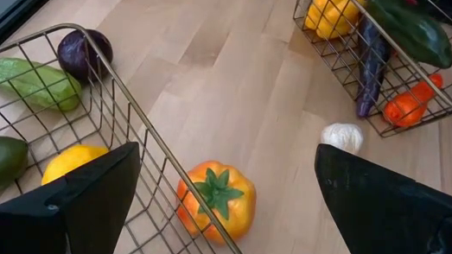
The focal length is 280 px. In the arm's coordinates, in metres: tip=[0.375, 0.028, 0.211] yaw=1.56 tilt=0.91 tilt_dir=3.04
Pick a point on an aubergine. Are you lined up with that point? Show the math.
Aubergine: at (369, 58)
Spot straight below the gripper: (181, 235)
Gap right in the picture ≈ 0.261 m
Gap up in the picture ≈ 0.229 m
Picture right, in the arm's axes = (cos(yaw), sin(yaw)) = (cos(1.56), sin(1.56)) = (0.011, 1.000)
Picture up, in the arm's axes = (-sin(yaw), cos(yaw)) = (-1.000, 0.011)
Move = gap right * picture right + gap up * picture up = 0.261 * (0.011, 1.000) + 0.229 * (-1.000, 0.011) = (-0.226, 0.264) m
New position = tip + move = (0.375, 0.028) + (-0.226, 0.264) = (0.149, 0.292) m
Length of the move = sqrt((-0.226)^2 + 0.264^2) = 0.348 m
Lined up (within 0.02 m)? 0.348 >= 0.02, so no
